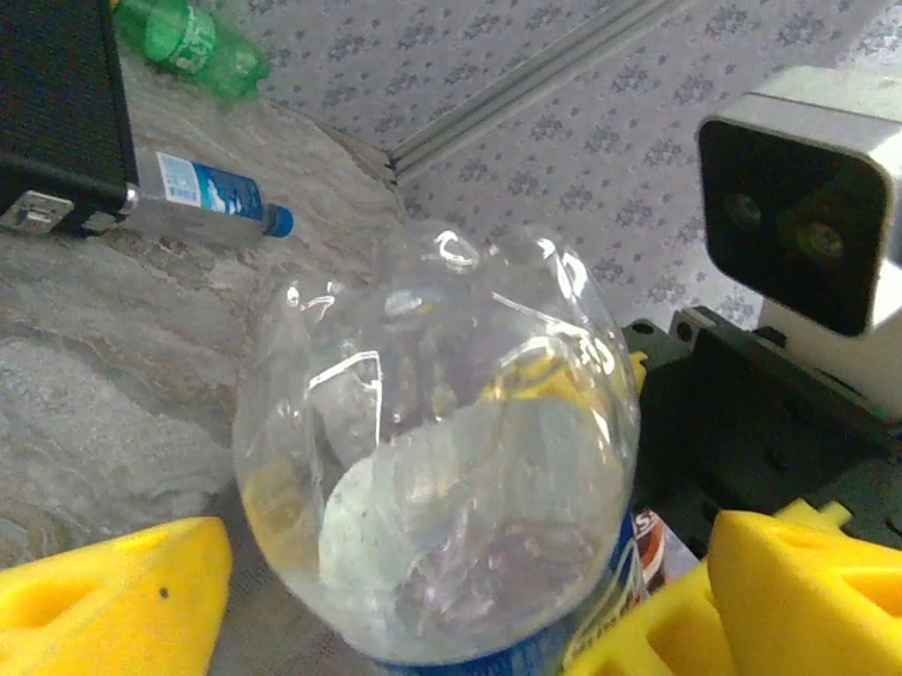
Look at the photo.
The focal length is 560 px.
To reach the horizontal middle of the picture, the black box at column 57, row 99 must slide right.
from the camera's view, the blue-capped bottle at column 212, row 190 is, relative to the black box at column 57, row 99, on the right.
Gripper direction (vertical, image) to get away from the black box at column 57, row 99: down.
